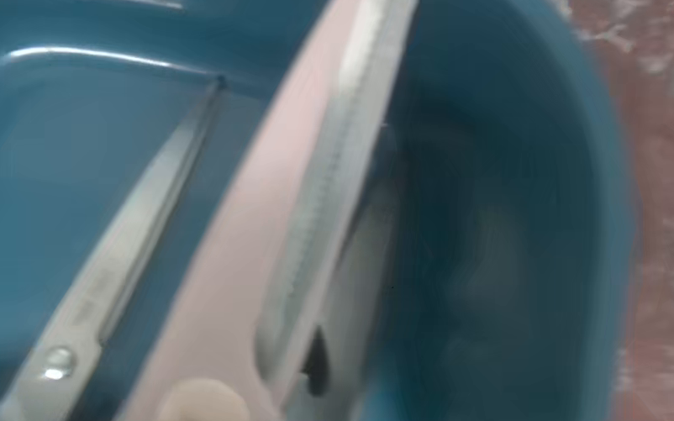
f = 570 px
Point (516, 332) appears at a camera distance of 0.124 m.
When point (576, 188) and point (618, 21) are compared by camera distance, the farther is point (618, 21).
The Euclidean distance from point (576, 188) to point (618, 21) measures 0.096 m.
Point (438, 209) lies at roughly 0.158 m from the camera.
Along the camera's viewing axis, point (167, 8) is 0.131 m out.
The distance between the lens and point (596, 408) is 0.106 m.
